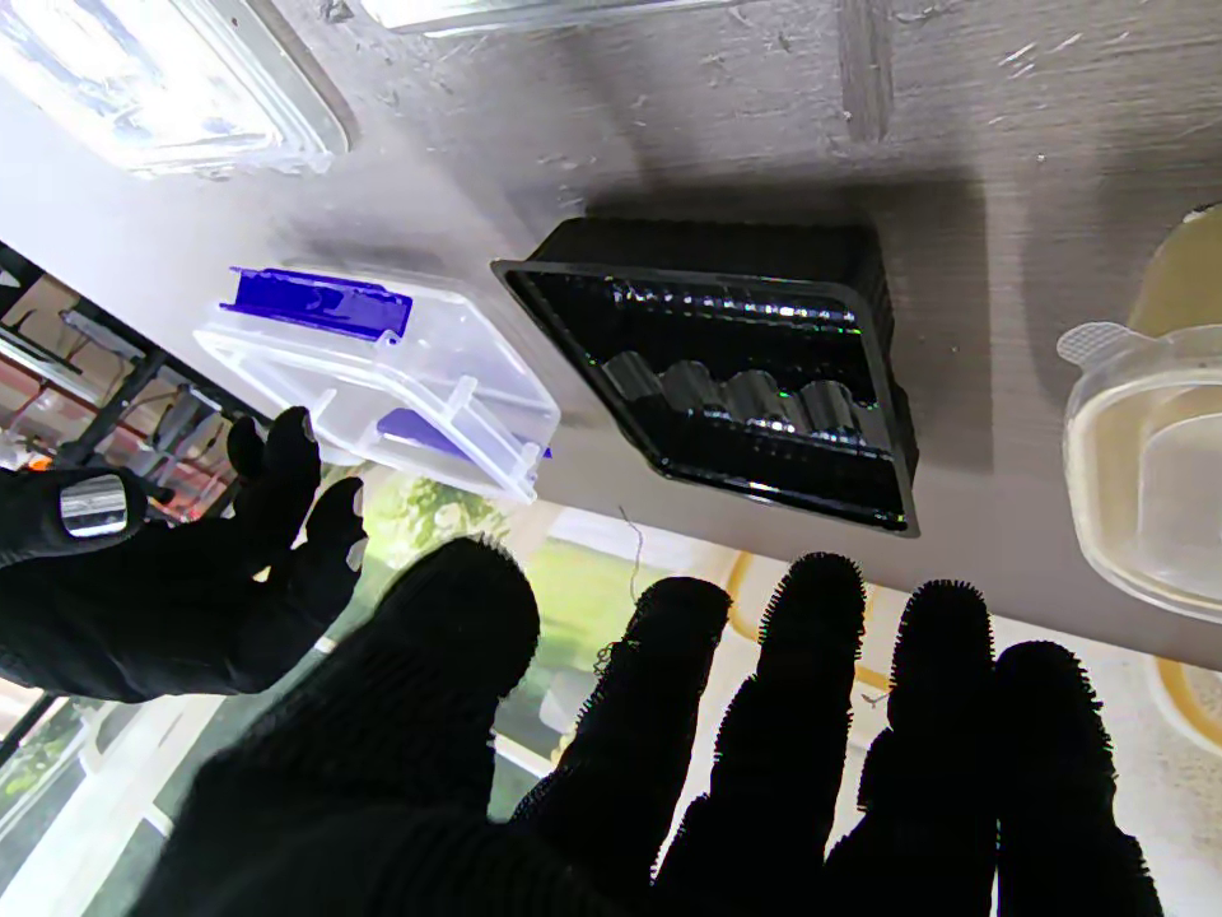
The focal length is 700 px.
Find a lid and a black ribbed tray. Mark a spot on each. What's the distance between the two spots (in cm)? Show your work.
Lid: at (377, 352), depth ~ 34.5 cm
Black ribbed tray: at (722, 322), depth ~ 25.2 cm
Difference in the image plane ~ 17.0 cm
Depth difference = 34.5 - 25.2 = 9.3 cm
Total distance = sqrt(difference in the image plane**2 + depth difference**2) = sqrt(17.0**2 + 9.3**2) = 19.4 cm
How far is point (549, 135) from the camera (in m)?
0.24
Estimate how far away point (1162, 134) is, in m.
0.15
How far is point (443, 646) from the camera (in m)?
0.08
